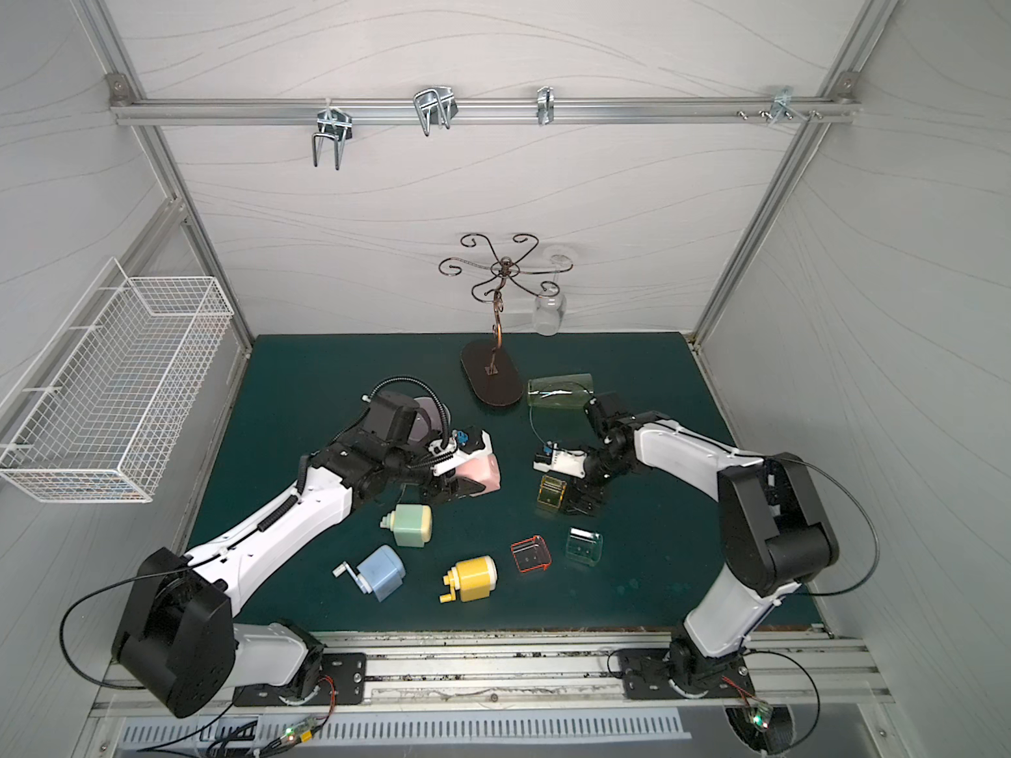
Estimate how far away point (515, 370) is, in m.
1.158
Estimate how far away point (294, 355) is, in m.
1.213
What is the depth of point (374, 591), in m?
0.785
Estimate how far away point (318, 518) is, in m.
0.531
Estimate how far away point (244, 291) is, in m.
1.167
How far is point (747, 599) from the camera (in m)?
0.532
